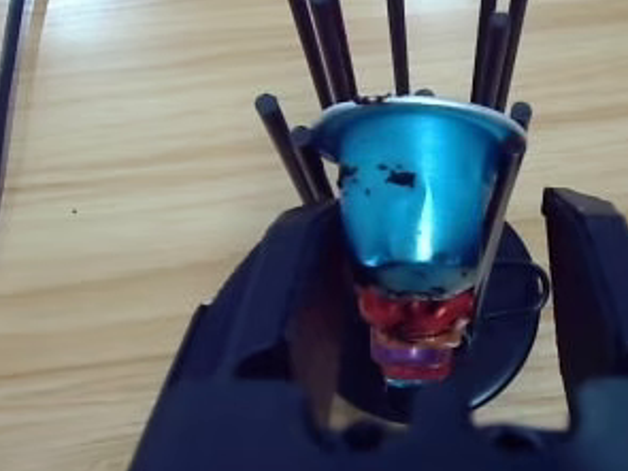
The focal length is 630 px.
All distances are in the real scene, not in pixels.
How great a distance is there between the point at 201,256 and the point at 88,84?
0.118m

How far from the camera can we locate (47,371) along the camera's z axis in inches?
12.21

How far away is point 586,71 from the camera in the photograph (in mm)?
322

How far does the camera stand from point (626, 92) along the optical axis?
1.029 ft

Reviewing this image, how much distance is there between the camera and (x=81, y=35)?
0.372 m

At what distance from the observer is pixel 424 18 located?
1.139ft

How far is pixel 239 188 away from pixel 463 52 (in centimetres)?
14.0

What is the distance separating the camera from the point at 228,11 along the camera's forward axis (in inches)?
14.39

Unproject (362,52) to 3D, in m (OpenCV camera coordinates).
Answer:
(0.026, -0.099, 0.344)

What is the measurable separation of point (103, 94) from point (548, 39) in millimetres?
239

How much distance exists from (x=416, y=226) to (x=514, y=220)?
7.99 inches

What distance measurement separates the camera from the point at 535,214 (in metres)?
0.299

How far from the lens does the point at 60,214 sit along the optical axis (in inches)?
13.26

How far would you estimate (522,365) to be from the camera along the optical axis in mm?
276

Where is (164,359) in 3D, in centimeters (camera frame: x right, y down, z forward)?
(-6.6, 5.6, 30.4)

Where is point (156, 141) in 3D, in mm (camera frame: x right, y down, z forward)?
(-78, -48, 343)
